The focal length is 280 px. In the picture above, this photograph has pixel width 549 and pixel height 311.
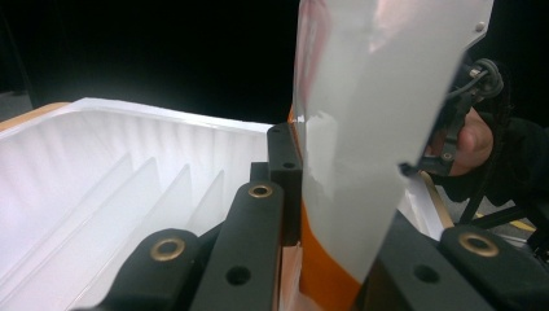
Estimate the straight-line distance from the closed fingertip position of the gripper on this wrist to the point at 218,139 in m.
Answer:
0.10

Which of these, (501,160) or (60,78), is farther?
(60,78)

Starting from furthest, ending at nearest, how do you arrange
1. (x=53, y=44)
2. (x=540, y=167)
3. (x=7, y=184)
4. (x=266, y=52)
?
(x=53, y=44) > (x=266, y=52) > (x=540, y=167) > (x=7, y=184)

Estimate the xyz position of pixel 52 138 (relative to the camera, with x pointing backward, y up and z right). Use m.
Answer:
(-0.193, 0.012, -0.154)

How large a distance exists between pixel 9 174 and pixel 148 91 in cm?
104.9

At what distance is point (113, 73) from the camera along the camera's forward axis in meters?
1.12

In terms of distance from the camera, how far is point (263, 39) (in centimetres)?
93.5

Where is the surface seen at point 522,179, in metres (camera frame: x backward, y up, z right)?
(-0.281, -0.024, 0.250)

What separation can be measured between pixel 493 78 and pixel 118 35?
1.20 meters

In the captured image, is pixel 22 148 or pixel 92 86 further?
pixel 92 86

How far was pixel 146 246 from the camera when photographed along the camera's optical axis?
0.197ft

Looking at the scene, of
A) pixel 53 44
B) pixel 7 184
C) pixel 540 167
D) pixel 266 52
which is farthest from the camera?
pixel 53 44

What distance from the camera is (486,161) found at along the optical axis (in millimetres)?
273

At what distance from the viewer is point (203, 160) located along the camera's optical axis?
0.679 feet

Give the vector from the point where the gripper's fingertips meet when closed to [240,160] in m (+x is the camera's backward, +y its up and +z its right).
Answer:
(-0.090, -0.001, -0.035)

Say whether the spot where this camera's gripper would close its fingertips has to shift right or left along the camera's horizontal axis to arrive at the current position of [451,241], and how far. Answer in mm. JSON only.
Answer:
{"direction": "right", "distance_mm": 29}

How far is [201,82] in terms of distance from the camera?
41.55 inches

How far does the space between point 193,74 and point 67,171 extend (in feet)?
3.00

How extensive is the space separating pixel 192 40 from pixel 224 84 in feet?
0.62

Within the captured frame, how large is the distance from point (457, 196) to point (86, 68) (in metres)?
1.34

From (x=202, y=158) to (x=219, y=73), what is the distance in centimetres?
88.5

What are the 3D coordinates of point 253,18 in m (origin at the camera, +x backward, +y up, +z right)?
(-0.916, 0.448, -0.071)

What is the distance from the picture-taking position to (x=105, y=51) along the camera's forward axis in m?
1.09

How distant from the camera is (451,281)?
0.05 m

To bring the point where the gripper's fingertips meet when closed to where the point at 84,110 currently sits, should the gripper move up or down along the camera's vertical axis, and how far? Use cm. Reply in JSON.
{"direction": "up", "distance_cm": 3.5}

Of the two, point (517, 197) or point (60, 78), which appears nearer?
point (517, 197)

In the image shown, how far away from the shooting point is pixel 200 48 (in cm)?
100.7
